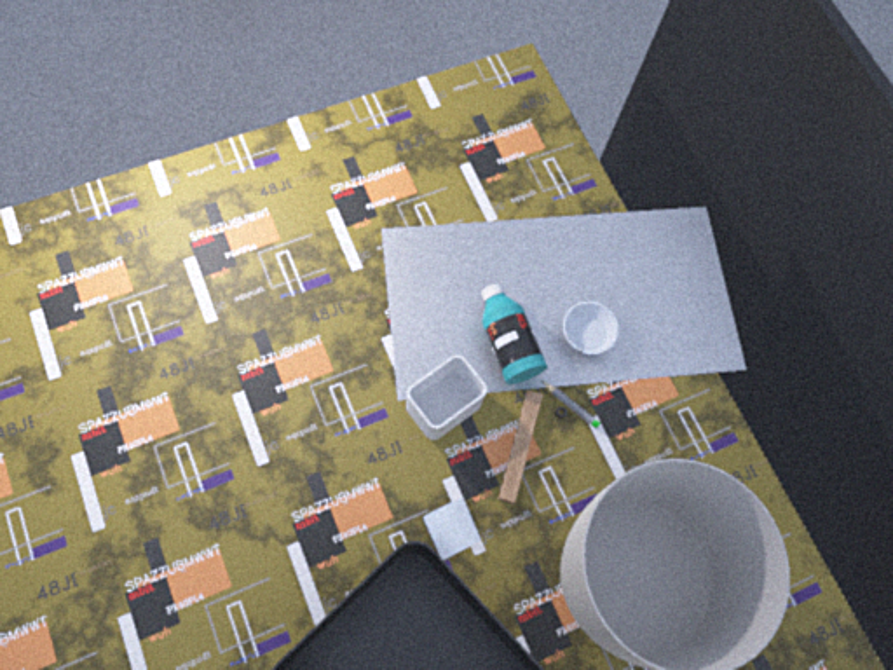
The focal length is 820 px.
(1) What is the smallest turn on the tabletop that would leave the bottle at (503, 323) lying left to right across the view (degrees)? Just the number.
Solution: 70
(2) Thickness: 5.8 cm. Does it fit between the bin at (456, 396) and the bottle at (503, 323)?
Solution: No
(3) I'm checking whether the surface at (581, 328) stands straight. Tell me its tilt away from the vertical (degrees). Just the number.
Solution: 90
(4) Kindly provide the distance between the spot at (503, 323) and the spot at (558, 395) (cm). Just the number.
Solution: 12.1
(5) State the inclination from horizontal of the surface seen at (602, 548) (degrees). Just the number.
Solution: 0
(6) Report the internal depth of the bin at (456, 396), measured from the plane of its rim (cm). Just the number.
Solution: 6.1
